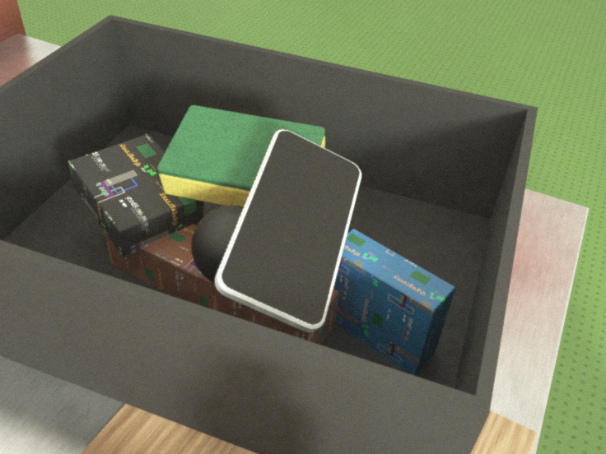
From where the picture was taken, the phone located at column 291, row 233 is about 0.398 meters away.
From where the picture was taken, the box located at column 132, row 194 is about 0.467 meters away.
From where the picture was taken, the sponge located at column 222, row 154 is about 0.456 meters away.
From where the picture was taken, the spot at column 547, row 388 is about 0.442 meters away.
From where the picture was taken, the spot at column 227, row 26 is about 2.256 meters away.
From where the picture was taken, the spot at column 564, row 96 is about 1.992 meters away.
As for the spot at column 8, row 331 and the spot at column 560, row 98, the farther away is the spot at column 560, row 98.
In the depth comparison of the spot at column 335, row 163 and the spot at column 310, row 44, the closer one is the spot at column 335, row 163.
